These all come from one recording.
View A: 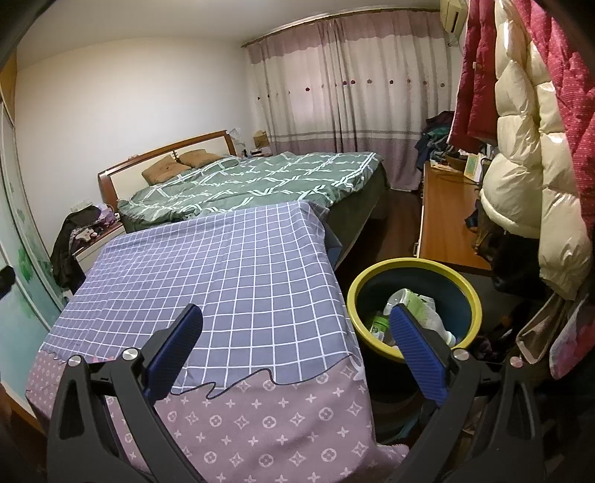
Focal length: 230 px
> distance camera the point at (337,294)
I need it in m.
0.304 meters
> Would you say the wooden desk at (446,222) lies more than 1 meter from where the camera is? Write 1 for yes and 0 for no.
0
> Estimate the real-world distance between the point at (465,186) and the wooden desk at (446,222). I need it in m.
0.639 meters
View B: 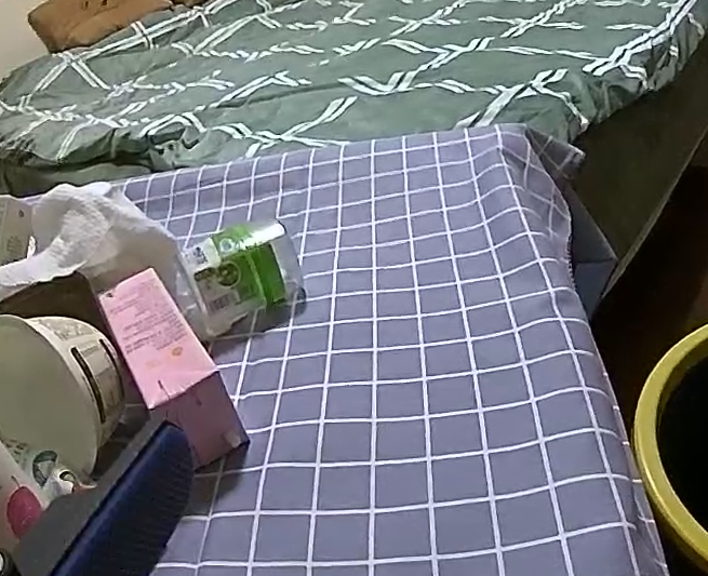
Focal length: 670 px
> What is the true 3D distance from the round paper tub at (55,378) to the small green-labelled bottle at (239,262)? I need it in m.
0.141 meters
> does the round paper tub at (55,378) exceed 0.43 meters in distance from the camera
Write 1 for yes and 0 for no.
0
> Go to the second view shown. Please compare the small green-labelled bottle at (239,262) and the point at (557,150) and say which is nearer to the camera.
The small green-labelled bottle at (239,262)
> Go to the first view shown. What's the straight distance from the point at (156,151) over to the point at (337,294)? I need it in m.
2.708 meters
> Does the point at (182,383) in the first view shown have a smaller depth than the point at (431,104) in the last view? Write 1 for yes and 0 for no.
1
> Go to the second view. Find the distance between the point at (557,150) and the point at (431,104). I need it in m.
0.628 meters
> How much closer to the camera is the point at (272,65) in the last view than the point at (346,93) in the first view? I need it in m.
0.836 meters
